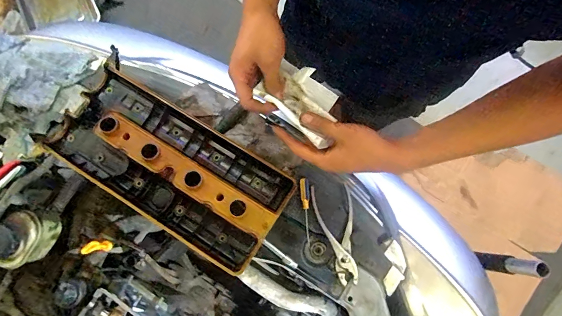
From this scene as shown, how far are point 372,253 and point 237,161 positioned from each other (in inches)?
12.38

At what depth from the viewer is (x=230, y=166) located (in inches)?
25.70

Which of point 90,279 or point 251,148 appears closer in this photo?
point 251,148

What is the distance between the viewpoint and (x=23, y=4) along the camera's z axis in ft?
5.614

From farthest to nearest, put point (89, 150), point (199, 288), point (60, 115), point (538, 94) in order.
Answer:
1. point (199, 288)
2. point (60, 115)
3. point (89, 150)
4. point (538, 94)

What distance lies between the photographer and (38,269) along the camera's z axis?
0.878m

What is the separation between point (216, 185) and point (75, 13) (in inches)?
60.78

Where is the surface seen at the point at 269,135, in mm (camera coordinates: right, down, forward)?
(-23, -46, 713)

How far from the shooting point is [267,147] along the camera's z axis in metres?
0.697

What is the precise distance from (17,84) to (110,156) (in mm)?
252

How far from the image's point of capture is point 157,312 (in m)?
0.831

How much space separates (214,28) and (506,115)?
56.89 inches

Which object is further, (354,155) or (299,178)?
(299,178)

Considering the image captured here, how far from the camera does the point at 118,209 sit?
1008mm

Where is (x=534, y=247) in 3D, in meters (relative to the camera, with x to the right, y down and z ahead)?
(0.961, 0.341, 1.330)

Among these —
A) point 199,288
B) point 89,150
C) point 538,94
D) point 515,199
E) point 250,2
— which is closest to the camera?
point 538,94

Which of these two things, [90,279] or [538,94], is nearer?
[538,94]

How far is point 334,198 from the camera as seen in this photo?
0.702 meters

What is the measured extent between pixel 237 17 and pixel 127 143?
1227 mm

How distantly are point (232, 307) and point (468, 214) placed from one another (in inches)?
39.89

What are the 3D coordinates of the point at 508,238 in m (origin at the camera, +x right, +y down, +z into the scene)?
(0.886, 0.312, 1.365)

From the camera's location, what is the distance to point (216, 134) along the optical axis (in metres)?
0.694

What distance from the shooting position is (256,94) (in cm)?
50.9
